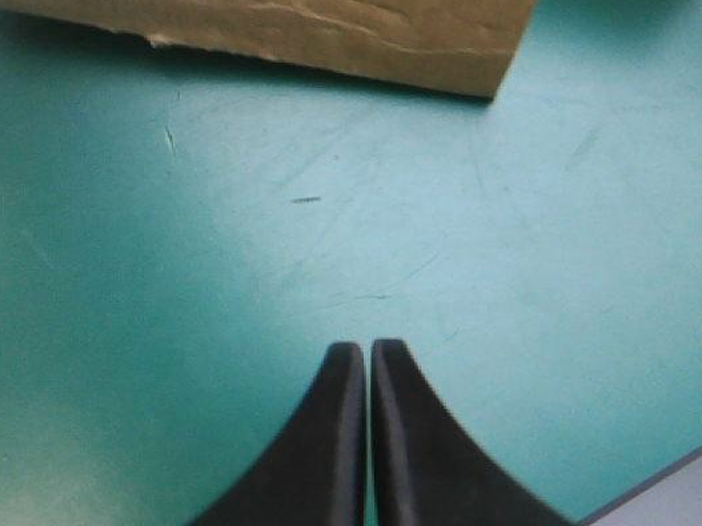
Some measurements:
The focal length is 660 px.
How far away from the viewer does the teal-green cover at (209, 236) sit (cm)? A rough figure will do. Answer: 21 centimetres
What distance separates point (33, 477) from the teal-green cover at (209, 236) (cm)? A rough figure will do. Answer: 8 centimetres
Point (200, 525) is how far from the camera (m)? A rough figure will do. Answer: 0.07 metres
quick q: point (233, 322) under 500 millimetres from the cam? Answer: Yes
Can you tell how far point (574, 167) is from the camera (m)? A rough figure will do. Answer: 0.22 metres
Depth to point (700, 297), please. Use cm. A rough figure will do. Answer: 21 centimetres
